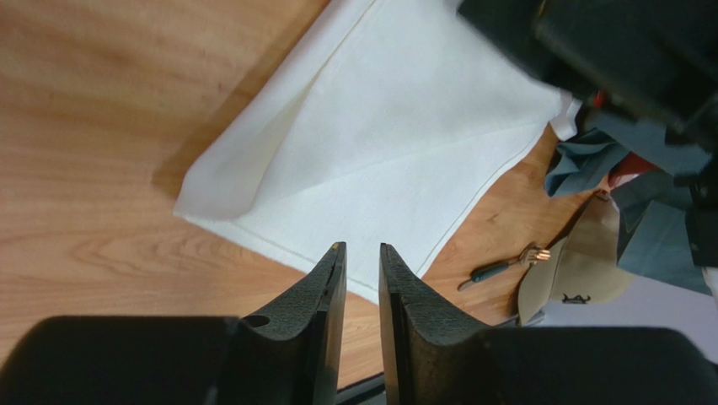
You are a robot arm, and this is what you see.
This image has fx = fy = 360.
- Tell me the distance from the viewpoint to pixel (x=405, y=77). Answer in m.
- About 0.224 meters.
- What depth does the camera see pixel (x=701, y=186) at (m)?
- About 0.238 meters.
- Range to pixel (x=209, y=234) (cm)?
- About 18.9 centimeters.
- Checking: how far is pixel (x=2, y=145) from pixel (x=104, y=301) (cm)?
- About 8.1 centimeters.
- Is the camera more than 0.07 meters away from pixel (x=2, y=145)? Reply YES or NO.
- YES.
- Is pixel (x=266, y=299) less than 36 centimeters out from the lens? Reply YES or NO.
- YES.
